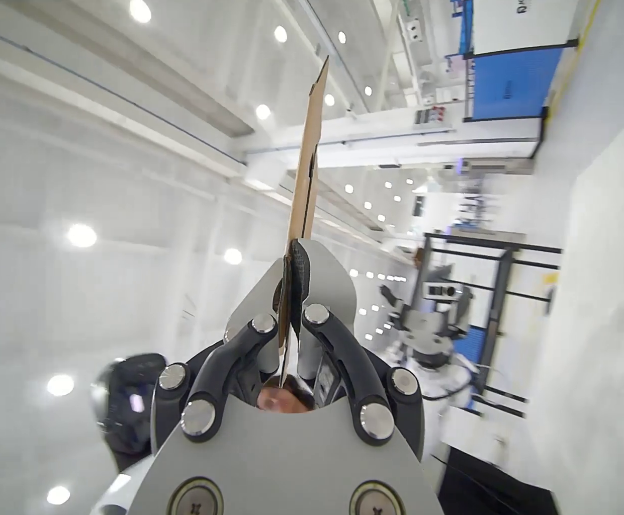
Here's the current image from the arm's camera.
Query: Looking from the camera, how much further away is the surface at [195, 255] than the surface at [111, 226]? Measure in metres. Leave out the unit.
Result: 0.77
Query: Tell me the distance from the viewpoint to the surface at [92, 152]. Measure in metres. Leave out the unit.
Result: 2.39
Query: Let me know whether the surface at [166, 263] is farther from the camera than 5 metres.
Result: No.
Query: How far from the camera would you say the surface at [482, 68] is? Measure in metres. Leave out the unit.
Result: 2.45
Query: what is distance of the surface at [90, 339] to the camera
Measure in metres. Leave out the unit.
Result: 2.54
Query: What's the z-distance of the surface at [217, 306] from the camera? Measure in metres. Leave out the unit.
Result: 3.69
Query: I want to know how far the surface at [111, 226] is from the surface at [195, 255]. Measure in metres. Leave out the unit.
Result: 1.05
